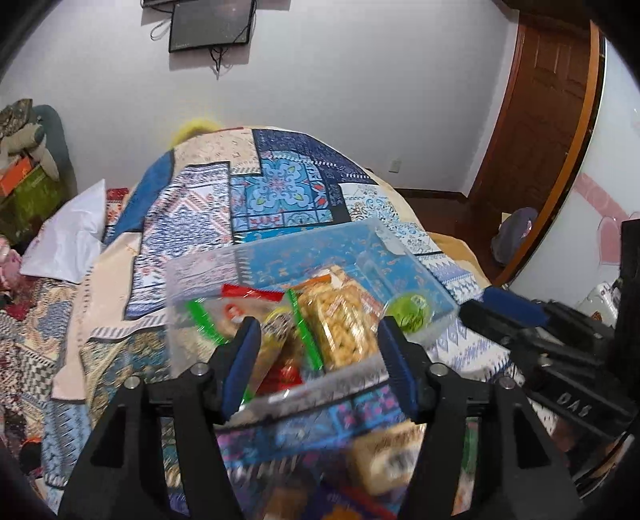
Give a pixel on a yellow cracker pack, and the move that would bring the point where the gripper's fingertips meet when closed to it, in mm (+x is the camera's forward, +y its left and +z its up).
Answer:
(344, 320), offset (79, -21, -19)

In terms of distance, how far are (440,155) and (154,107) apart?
1.957 m

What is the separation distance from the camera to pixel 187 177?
408mm

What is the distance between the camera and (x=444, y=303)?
0.734ft

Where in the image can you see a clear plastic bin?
[400,256]

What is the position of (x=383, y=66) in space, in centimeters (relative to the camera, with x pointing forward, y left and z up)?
(106.3, -36.1, 110.8)

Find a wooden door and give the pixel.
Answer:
(540,120)

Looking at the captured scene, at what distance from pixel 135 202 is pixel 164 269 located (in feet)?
0.885

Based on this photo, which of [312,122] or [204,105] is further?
[312,122]

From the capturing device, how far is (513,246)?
4.036ft

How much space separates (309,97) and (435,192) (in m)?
1.344

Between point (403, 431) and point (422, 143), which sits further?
point (422, 143)

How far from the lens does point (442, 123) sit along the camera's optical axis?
4.680 ft

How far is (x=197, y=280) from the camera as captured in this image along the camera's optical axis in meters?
0.295

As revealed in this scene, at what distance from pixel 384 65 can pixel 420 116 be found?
45.2cm

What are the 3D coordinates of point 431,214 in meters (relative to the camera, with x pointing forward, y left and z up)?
(1.741, -0.853, 0.341)

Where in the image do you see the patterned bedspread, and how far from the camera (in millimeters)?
[280, 192], 471 millimeters

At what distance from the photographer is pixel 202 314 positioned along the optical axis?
157 millimetres

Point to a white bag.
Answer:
(68,240)

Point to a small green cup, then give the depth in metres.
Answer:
(410, 310), 0.233 metres

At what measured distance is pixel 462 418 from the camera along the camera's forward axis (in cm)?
5.0

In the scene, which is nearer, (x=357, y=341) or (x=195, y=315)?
(x=195, y=315)

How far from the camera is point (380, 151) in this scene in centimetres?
150.0
